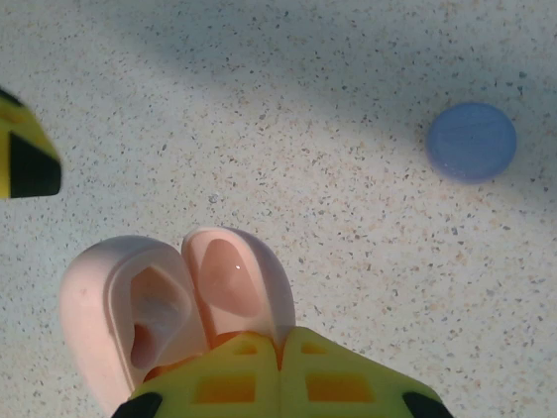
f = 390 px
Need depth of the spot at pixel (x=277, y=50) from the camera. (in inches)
The spot at pixel (x=277, y=50) sits about 11.6 inches away.
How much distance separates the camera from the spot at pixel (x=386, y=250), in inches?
It's 9.7 inches away.
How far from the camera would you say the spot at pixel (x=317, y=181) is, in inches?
It's roughly 10.6 inches from the lens.
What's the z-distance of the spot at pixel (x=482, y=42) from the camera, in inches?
9.8 inches, roughly.
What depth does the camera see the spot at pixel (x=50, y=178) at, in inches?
6.0 inches, roughly.
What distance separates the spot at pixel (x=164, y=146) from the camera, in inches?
Approximately 12.3 inches.
